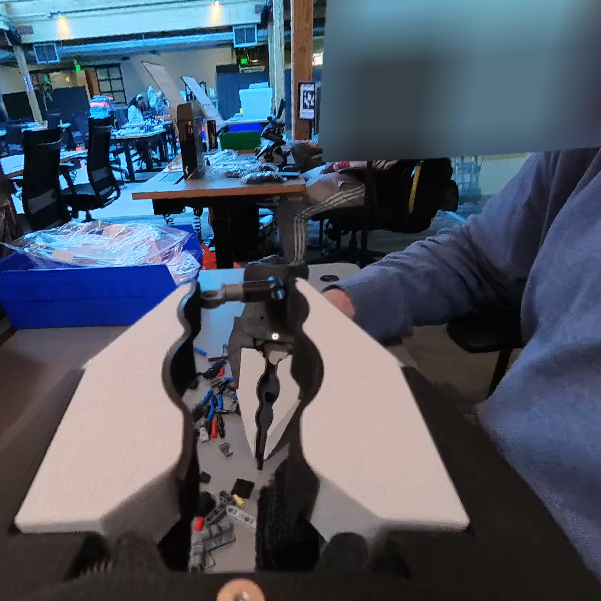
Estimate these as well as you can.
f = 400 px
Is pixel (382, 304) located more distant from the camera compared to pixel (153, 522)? yes
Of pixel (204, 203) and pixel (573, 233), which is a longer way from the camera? pixel (204, 203)
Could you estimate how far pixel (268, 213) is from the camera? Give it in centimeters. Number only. 340.8
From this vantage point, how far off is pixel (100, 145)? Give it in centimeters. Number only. 311.2
